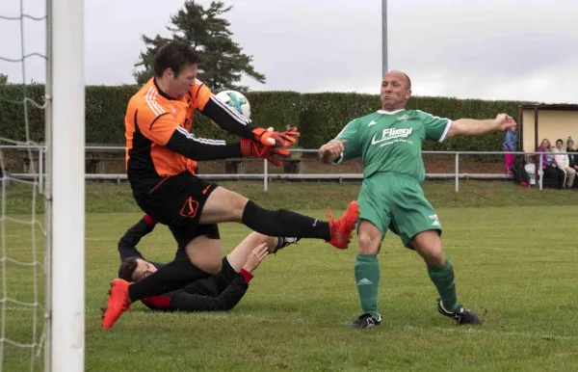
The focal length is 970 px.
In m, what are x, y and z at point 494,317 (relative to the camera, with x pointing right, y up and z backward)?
(1.64, -1.05, -7.70)

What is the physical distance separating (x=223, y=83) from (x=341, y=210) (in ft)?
78.9

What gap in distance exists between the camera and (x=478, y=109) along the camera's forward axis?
3559 centimetres

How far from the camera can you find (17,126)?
481 inches

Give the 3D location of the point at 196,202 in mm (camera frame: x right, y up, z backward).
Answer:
(-634, -115, -6590)

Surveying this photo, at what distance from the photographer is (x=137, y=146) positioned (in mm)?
6738

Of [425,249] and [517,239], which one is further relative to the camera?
[517,239]

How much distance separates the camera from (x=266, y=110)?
3278 cm

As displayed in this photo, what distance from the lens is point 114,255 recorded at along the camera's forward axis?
13.6 m

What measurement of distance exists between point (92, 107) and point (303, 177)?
7.60 metres

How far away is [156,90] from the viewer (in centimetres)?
675

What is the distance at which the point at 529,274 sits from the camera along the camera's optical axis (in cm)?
1108

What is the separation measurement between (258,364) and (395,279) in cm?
532

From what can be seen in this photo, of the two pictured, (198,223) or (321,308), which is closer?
(198,223)

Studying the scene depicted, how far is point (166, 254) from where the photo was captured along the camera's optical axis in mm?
13508

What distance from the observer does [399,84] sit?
7.54m

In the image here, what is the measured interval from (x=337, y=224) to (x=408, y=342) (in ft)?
3.05

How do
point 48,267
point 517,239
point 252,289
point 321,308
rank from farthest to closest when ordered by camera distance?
point 517,239 → point 252,289 → point 321,308 → point 48,267

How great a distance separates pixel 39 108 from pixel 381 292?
16.2 feet

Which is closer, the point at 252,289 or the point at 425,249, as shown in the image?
the point at 425,249

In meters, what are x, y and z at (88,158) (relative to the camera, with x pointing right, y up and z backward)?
(-5.48, 0.75, -26.36)

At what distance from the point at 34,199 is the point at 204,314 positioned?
2332 millimetres

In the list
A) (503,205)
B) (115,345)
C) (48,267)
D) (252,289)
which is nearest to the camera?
(48,267)
